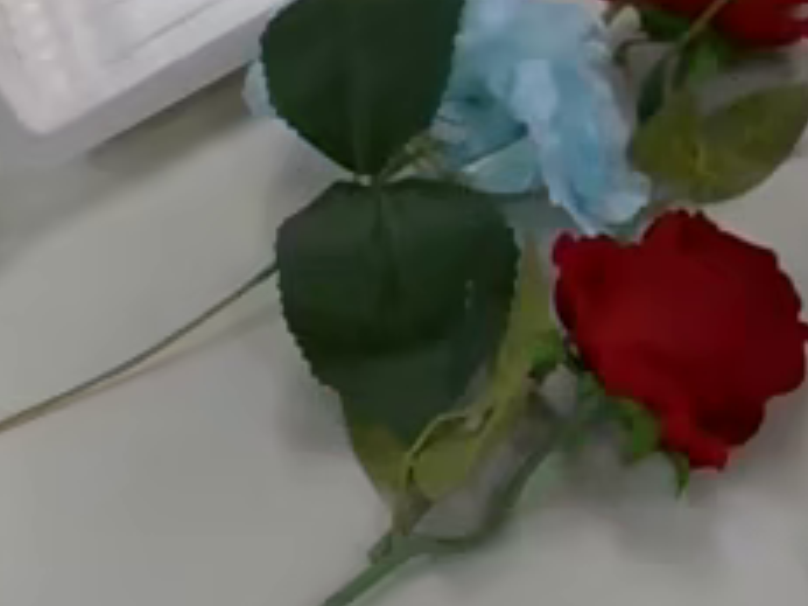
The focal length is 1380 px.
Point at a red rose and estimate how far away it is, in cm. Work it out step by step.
Position in the image: (697, 327)
Edges: (601, 238), (768, 397)
Apparent size = √((768 - 601)² + (397 - 238)²) = 231 px
Physical size ≈ 7.2 cm
Depth = focal length × physical size / apparent size = 1380 × 7.2 / 231 = 43.0 cm
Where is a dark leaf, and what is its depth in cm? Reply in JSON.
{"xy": [365, 64], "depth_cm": 46.2}
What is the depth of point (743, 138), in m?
0.51
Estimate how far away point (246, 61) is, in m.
0.65
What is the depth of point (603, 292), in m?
0.43
